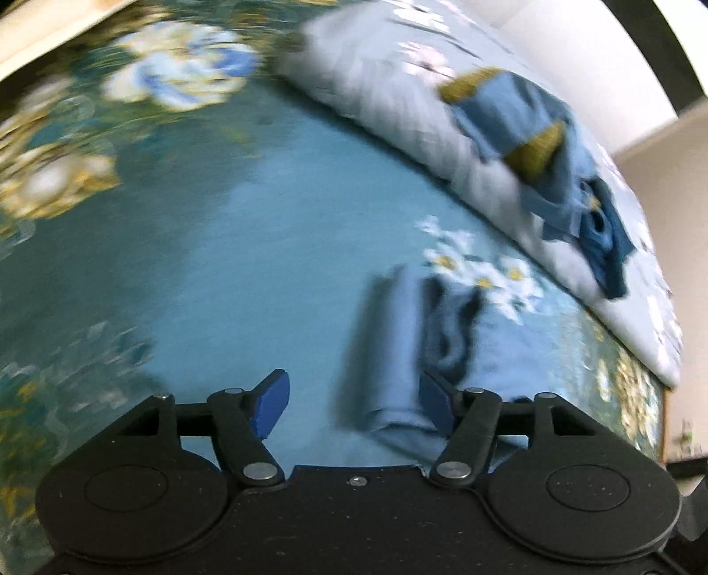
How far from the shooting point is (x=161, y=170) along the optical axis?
0.24m

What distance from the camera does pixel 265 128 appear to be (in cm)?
31.1

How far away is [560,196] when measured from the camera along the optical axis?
1.184ft

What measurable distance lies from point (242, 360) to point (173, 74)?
1.093 ft

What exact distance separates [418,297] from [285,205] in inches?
5.92

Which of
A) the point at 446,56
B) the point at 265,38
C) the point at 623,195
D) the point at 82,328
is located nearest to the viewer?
the point at 82,328

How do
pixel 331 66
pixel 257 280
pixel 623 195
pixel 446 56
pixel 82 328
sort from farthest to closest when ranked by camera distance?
1. pixel 623 195
2. pixel 446 56
3. pixel 331 66
4. pixel 257 280
5. pixel 82 328

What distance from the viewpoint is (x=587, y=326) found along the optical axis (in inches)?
20.78

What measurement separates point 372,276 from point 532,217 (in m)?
0.27

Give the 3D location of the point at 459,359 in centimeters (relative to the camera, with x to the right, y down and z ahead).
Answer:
(7.9, 5.1, 25.3)

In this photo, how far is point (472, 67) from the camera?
1.722 ft

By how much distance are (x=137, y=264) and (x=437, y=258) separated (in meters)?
0.31

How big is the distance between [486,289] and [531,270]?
129 millimetres

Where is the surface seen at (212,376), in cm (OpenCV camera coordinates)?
(-10.9, 5.9, 22.2)

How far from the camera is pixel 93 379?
17.3 centimetres

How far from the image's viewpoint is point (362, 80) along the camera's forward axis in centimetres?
31.3

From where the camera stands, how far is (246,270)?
0.854 ft

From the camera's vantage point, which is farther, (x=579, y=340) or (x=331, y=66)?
(x=579, y=340)

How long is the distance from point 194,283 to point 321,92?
256mm

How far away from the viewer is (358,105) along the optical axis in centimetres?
32.9

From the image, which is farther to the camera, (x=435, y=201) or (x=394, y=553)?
(x=435, y=201)

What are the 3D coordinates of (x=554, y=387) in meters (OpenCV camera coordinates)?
(0.291, 0.137, 0.419)

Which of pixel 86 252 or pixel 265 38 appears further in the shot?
pixel 265 38
